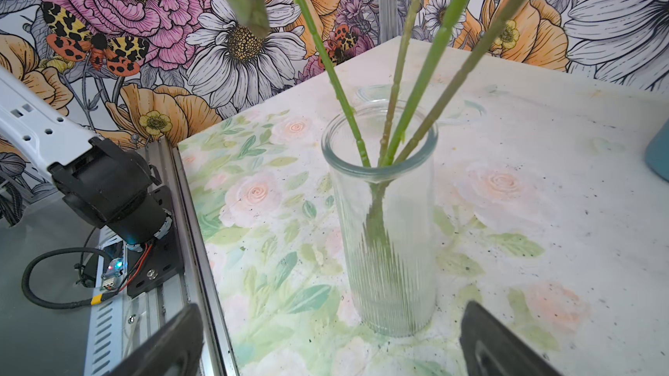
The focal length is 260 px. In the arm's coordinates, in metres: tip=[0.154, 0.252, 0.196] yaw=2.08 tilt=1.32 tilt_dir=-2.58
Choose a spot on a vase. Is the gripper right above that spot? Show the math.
Vase: pixel (384, 198)
Going straight down, the gripper lands: below the image
Gap right in the image ≈ 0.029 m
Gap up in the image ≈ 0.063 m
Image right, in the arm's axes = (cos(yaw), sin(yaw)) = (cos(2.08), sin(2.08)) = (-0.487, 0.873)
Image up, in the arm's axes = (-sin(yaw), cos(yaw)) = (-0.873, -0.487)
Move = gap right · image right + gap up · image up = 0.029 · (-0.487, 0.873) + 0.063 · (-0.873, -0.487) = (-0.069, -0.005) m
Target = tip + move = (0.154, 0.252) + (-0.069, -0.005) = (0.085, 0.247) m
Distance to move = √((-0.069)² + (-0.005)²) = 0.069 m
Lined up (within 0.02 m)? 0.069 ≥ 0.02, so no
